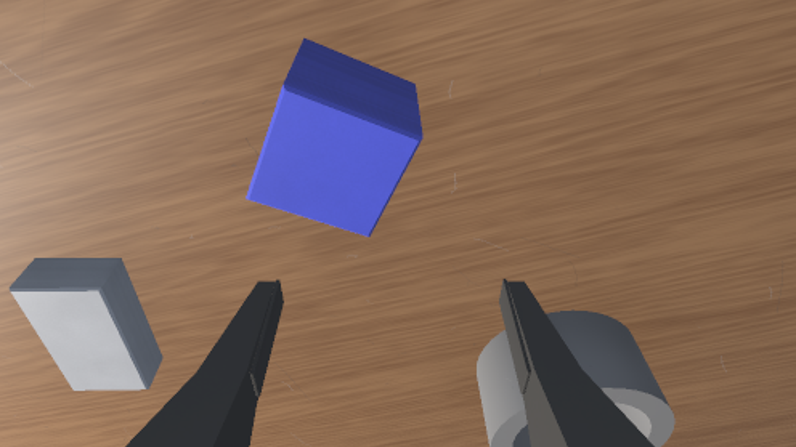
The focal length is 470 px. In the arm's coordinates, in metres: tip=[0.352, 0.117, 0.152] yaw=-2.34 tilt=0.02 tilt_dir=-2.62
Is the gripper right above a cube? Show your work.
Cube: at (337, 140)
Going straight down, the gripper lands at: (389, 149)
Gap right in the image ~ -0.016 m
Gap up in the image ~ 0.031 m
Image right, in the arm's axes = (cos(yaw), sin(yaw)) = (cos(-2.34), sin(-2.34)) = (-0.696, -0.718)
Image up, in the arm's axes = (-sin(yaw), cos(yaw)) = (0.718, -0.696)
Move = gap right * image right + gap up * image up = -0.016 * (-0.696, -0.718) + 0.031 * (0.718, -0.696) = (0.033, -0.010) m
Target = tip + move = (0.352, 0.117) + (0.033, -0.010) = (0.385, 0.107) m
Distance to move = sqrt(0.033**2 + (-0.010)**2) = 0.034 m
Lined up (within 0.02 m)? 0.034 >= 0.02, so no
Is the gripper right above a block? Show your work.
Block: at (90, 322)
Going straight down, the gripper lands at: (389, 149)
Gap right in the image ~ -0.146 m
Gap up in the image ~ -0.084 m
Image right, in the arm's axes = (cos(yaw), sin(yaw)) = (cos(-2.34), sin(-2.34)) = (-0.696, -0.718)
Image up, in the arm's axes = (-sin(yaw), cos(yaw)) = (0.718, -0.696)
Move = gap right * image right + gap up * image up = -0.146 * (-0.696, -0.718) + (-0.084) * (0.718, -0.696) = (0.041, 0.163) m
Target = tip + move = (0.352, 0.117) + (0.041, 0.163) = (0.393, 0.280) m
Distance to move = sqrt(0.041**2 + 0.163**2) = 0.168 m
Lined up (within 0.02 m)? 0.168 >= 0.02, so no
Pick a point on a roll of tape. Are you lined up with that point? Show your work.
Roll of tape: at (599, 358)
Going straight down, the gripper lands at: (389, 149)
Gap right in the image ~ 0.109 m
Gap up in the image ~ -0.109 m
Image right, in the arm's axes = (cos(yaw), sin(yaw)) = (cos(-2.34), sin(-2.34)) = (-0.696, -0.718)
Image up, in the arm's axes = (-sin(yaw), cos(yaw)) = (0.718, -0.696)
Move = gap right * image right + gap up * image up = 0.109 * (-0.696, -0.718) + (-0.109) * (0.718, -0.696) = (-0.154, -0.002) m
Target = tip + move = (0.352, 0.117) + (-0.154, -0.002) = (0.198, 0.115) m
Distance to move = sqrt((-0.154)**2 + (-0.002)**2) = 0.154 m
Lined up (within 0.02 m)? 0.154 >= 0.02, so no
